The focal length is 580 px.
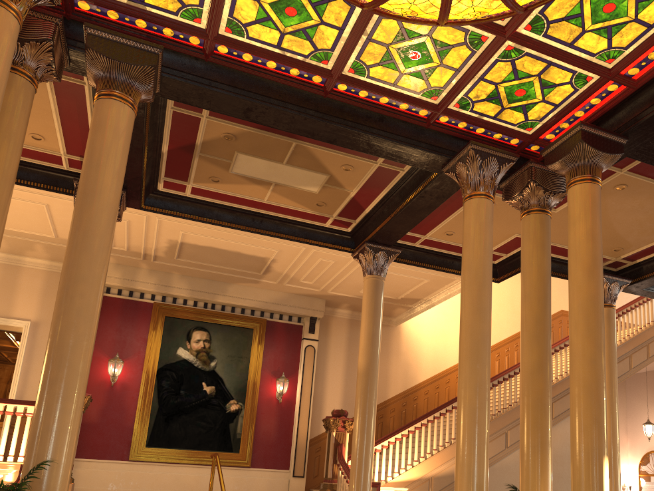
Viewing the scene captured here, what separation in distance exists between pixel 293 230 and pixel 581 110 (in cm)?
488

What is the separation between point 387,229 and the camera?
29.9ft

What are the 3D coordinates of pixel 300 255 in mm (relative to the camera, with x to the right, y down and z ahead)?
(-506, 218, 11565)

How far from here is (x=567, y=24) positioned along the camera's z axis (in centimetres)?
547

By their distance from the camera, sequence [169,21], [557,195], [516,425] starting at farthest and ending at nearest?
[516,425], [557,195], [169,21]

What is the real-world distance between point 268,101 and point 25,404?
224 inches

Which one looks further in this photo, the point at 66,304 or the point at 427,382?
the point at 427,382

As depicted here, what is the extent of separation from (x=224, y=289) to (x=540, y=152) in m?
8.40

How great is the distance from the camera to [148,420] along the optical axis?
1223cm

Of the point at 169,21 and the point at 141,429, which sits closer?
the point at 169,21

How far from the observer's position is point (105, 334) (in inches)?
498

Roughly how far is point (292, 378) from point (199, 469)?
9.48ft

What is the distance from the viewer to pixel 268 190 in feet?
29.3

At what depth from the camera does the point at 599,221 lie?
6.05 meters

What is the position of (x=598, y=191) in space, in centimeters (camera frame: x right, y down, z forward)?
(291, -59, 619)

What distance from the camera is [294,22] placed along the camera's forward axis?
19.1 ft

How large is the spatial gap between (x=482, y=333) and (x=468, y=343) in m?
0.18

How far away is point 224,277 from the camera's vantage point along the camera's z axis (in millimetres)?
13148

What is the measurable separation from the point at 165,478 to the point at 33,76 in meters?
8.95

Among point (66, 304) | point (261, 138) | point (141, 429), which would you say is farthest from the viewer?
point (141, 429)

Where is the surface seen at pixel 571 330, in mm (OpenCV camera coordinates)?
(2528, 853, 5725)

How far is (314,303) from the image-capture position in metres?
14.0

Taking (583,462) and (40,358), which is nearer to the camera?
(583,462)
